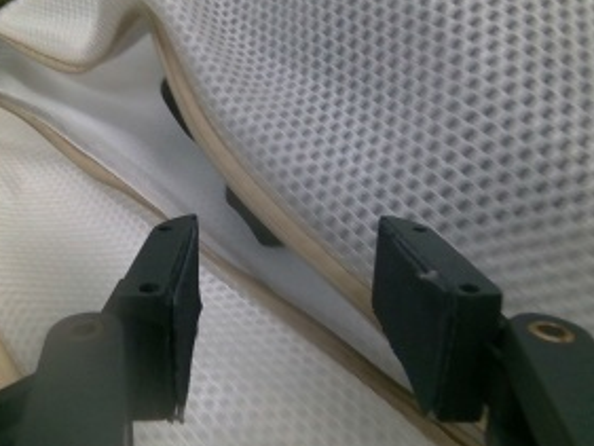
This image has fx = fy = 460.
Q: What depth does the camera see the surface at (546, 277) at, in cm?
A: Roughly 10.1 cm from the viewpoint.
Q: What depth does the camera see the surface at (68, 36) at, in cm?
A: Roughly 24.4 cm from the viewpoint.
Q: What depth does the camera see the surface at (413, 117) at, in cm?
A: Roughly 14.2 cm from the viewpoint.
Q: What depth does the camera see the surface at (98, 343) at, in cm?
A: Roughly 6.3 cm from the viewpoint.
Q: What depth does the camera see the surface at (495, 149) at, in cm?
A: Roughly 13.1 cm from the viewpoint.
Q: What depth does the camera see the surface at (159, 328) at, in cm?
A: Roughly 7.1 cm from the viewpoint.
